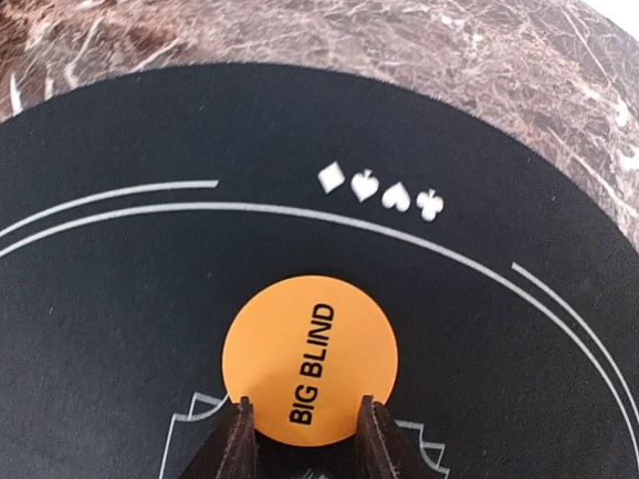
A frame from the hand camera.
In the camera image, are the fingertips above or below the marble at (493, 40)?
below
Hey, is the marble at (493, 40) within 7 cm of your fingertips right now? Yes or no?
no
